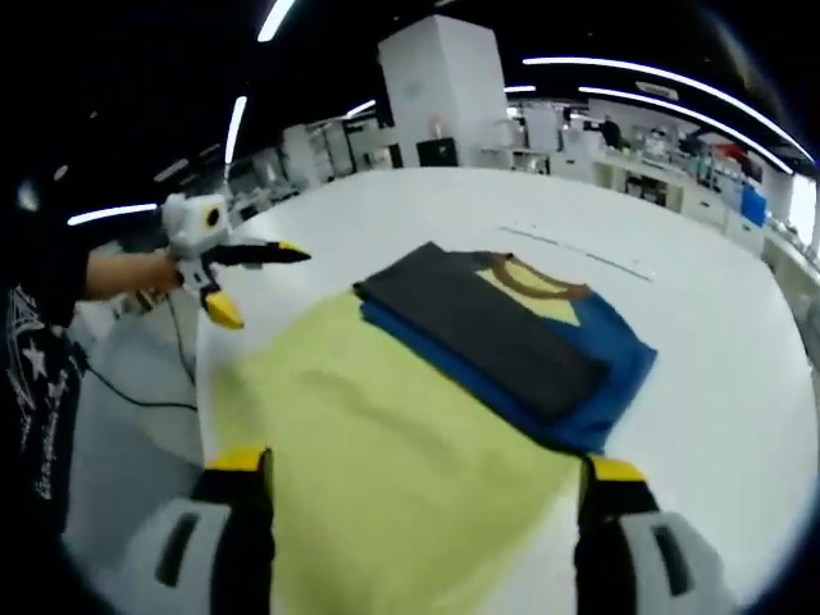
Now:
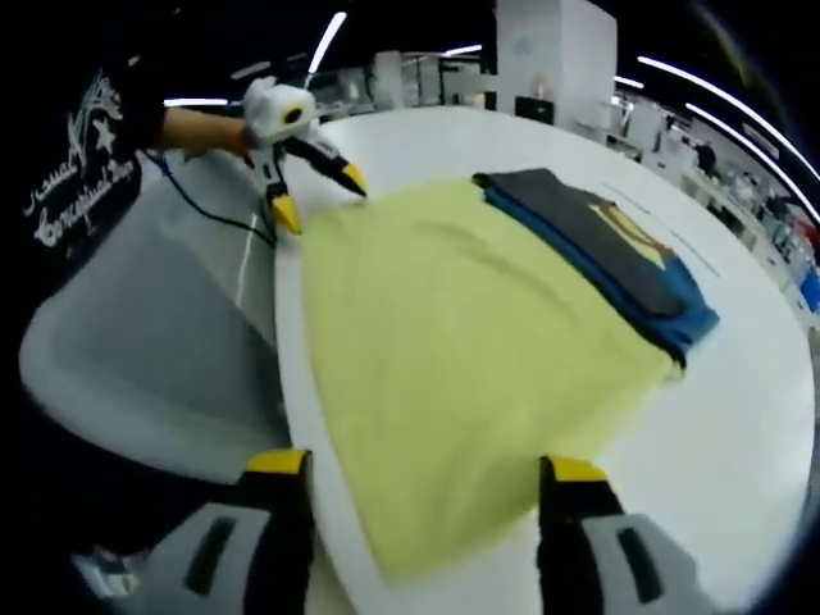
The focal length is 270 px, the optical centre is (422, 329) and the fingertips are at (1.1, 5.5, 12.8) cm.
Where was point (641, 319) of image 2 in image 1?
[538, 429]
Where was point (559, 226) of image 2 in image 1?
[437, 331]
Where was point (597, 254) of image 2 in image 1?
[483, 355]
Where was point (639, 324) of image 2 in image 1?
[537, 435]
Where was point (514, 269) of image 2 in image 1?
[392, 418]
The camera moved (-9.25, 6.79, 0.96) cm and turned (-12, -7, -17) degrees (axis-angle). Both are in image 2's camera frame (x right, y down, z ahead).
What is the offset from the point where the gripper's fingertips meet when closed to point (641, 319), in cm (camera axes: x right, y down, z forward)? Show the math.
Same point in image 1: (538, 429)
Lens distortion: too large to triangulate
Estimated depth ~ 16.9 cm
Right of the camera ~ 18.1 cm
Down from the camera ~ -0.9 cm
From the fingertips = (right, down, depth) - fingertips = (18.1, -0.9, 16.9) - (1.1, 5.5, 12.8) = (17.0, -6.4, 4.1) cm
Is that point where the fingertips would close? no
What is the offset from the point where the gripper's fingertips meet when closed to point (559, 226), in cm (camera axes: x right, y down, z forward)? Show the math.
Same point in image 1: (437, 331)
Lens distortion: too large to triangulate
Estimated depth ~ 24.3 cm
Right of the camera ~ 14.4 cm
Down from the camera ~ -10.9 cm
From the fingertips = (right, down, depth) - fingertips = (14.4, -10.9, 24.3) - (1.1, 5.5, 12.8) = (13.3, -16.4, 11.5) cm
Is that point where the fingertips would close? no
